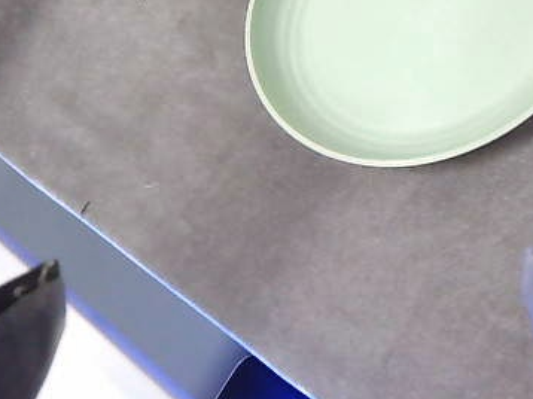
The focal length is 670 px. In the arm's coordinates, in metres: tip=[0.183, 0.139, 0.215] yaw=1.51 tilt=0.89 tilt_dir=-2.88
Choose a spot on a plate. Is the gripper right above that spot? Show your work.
Plate: at (428, 3)
Going straight down, the gripper lands at: (460, 393)
Offset right in the image ~ 0.003 m
Offset up in the image ~ 0.208 m
Image right, in the arm's axes = (cos(yaw), sin(yaw)) = (cos(1.51), sin(1.51)) = (0.061, 0.998)
Image up, in the arm's axes = (-sin(yaw), cos(yaw)) = (-0.998, 0.061)
Move = offset right * image right + offset up * image up = 0.003 * (0.061, 0.998) + 0.208 * (-0.998, 0.061) = (-0.207, 0.016) m
Target = tip + move = (0.183, 0.139) + (-0.207, 0.016) = (-0.024, 0.155) m
Length of the move = sqrt((-0.207)**2 + 0.016**2) = 0.208 m
Lined up (within 0.02 m)? 0.208 >= 0.02, so no
